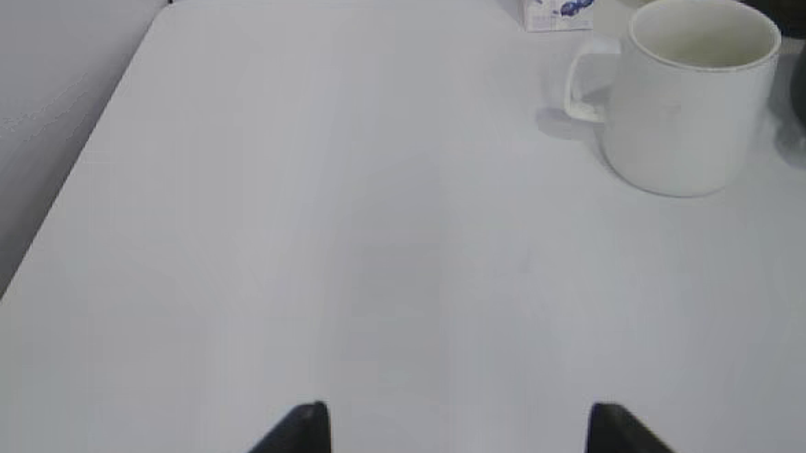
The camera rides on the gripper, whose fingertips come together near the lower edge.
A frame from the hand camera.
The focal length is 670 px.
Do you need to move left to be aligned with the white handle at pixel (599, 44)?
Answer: Nope.
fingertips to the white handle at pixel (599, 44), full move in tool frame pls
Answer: 89 millimetres right, then 55 millimetres up, then 318 millimetres forward.
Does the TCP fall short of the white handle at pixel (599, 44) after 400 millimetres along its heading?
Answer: Nope.
